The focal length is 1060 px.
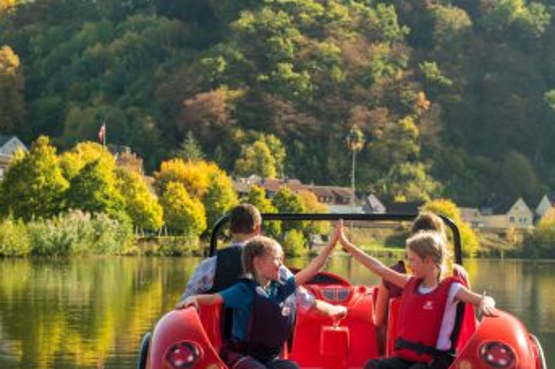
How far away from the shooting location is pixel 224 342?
7.68m

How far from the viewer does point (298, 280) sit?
8277 millimetres

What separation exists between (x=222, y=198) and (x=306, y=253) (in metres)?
16.1

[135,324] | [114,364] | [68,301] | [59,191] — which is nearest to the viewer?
[114,364]

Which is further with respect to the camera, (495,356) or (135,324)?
(135,324)

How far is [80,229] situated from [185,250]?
33.1 ft

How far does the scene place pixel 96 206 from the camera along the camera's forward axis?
2278 inches

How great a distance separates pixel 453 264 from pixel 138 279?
83.6ft

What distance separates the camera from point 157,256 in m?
58.0

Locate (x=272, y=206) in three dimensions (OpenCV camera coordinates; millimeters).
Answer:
(-357, 1600, 76863)

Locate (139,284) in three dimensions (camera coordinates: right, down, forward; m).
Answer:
(-3.97, 2.88, 30.42)

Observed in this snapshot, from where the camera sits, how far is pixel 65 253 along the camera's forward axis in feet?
166

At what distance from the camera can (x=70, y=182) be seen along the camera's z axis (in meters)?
59.1

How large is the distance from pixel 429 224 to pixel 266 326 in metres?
1.63

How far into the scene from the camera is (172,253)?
60101 millimetres

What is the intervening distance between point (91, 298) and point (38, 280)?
6992mm

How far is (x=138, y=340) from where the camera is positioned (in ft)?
50.6

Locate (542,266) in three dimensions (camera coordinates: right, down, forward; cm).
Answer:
(1601, 494, 6372)

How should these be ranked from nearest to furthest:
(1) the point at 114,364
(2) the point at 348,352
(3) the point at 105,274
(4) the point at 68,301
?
1. (2) the point at 348,352
2. (1) the point at 114,364
3. (4) the point at 68,301
4. (3) the point at 105,274

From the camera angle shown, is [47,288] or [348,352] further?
[47,288]

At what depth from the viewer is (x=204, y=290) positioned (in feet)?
26.0

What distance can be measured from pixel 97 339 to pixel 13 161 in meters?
43.0

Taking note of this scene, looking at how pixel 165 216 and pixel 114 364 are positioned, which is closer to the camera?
pixel 114 364
